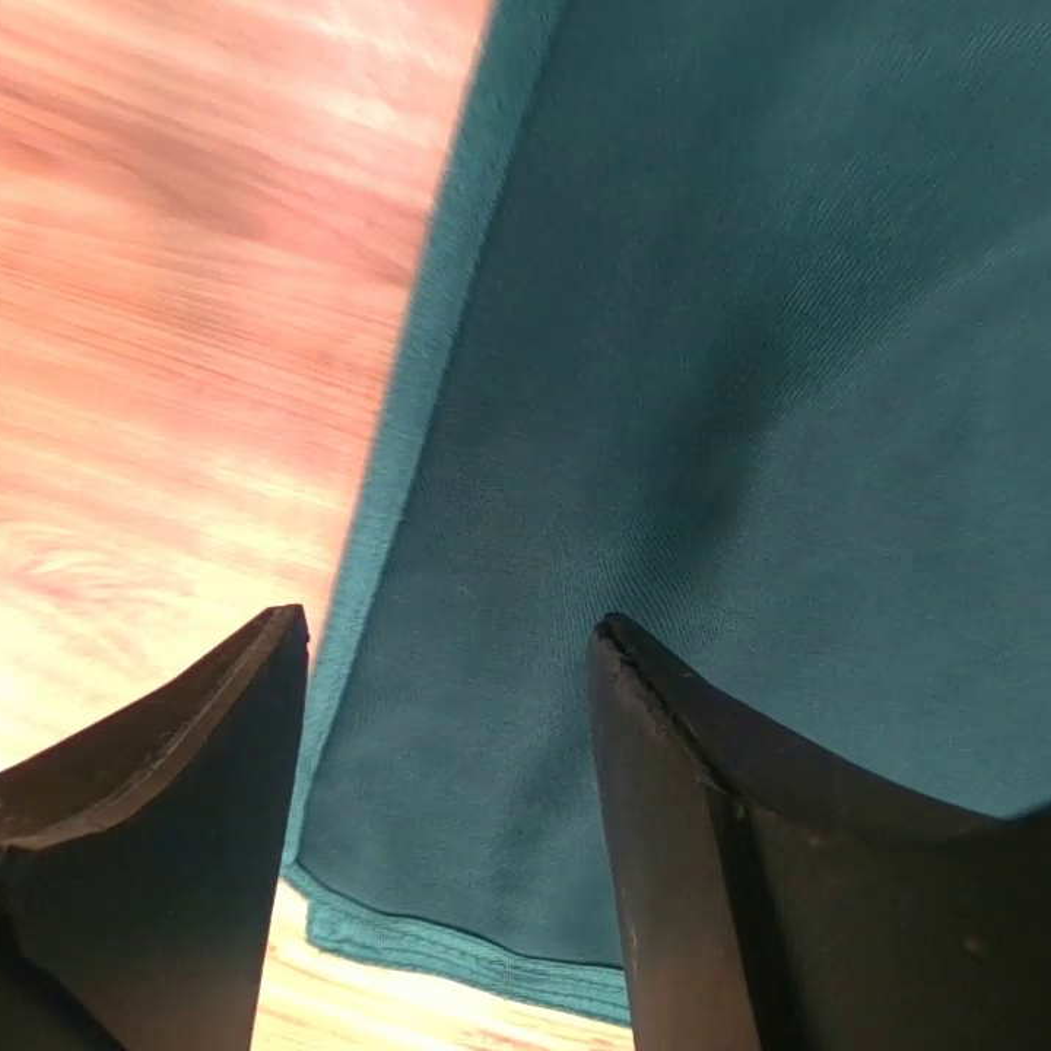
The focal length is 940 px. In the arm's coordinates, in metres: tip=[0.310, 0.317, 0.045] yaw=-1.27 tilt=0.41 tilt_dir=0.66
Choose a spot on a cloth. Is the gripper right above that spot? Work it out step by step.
Cloth: pixel (895, 377)
Spot straight below the gripper: (466, 540)
Gap right in the image ≈ 0.068 m
Gap up in the image ≈ 0.036 m
Image right, in the arm's axes = (cos(yaw), sin(yaw)) = (cos(-1.27), sin(-1.27)) = (0.296, -0.955)
Image up, in the arm's axes = (-sin(yaw), cos(yaw)) = (0.955, 0.296)
Move = gap right × image right + gap up × image up = 0.068 × (0.296, -0.955) + 0.036 × (0.955, 0.296) = (0.055, -0.054) m
Goal = tip + move = (0.310, 0.317) + (0.055, -0.054) = (0.365, 0.263) m
Distance to move = √(0.055² + (-0.054)²) = 0.077 m
Lined up (within 0.02 m)? 0.077 ≥ 0.02, so no
